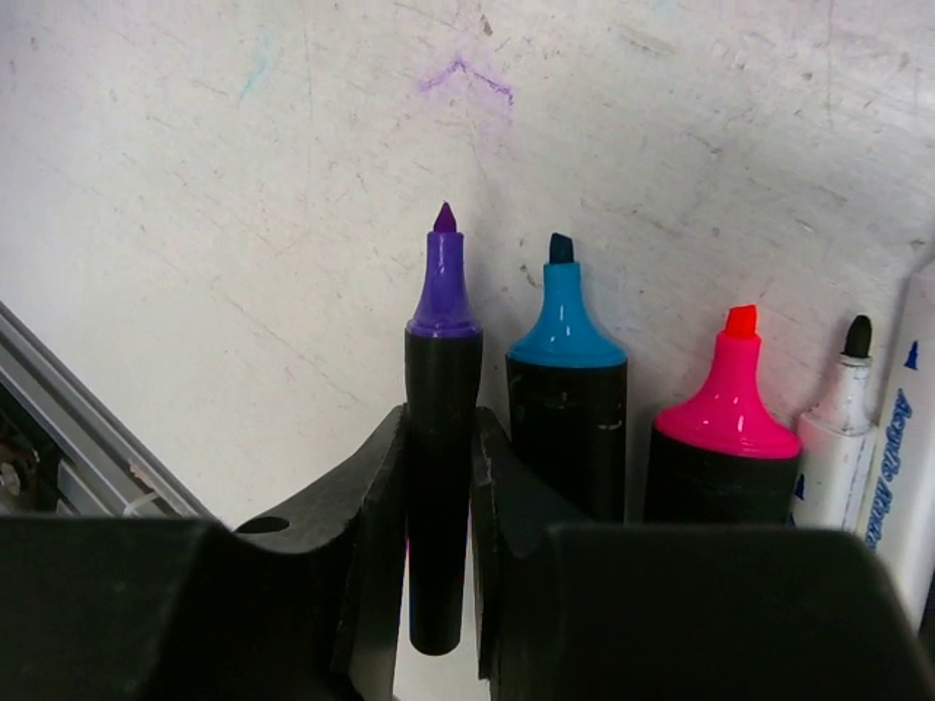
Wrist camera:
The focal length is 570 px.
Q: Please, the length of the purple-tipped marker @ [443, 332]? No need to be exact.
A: 11 centimeters
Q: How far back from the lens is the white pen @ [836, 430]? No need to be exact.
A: 10 centimeters
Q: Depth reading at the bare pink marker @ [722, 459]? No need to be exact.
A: 11 centimeters
